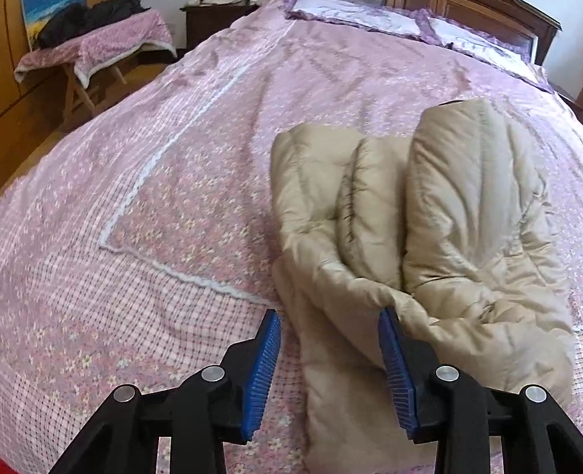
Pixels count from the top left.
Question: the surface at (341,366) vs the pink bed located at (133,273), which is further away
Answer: the pink bed located at (133,273)

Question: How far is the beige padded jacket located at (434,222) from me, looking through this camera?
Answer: 151 millimeters

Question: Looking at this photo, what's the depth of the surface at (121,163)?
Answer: 357 millimeters

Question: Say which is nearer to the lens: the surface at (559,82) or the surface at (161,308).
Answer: the surface at (161,308)

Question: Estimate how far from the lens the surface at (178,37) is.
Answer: 1586 millimeters

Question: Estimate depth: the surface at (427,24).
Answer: 1199 millimeters

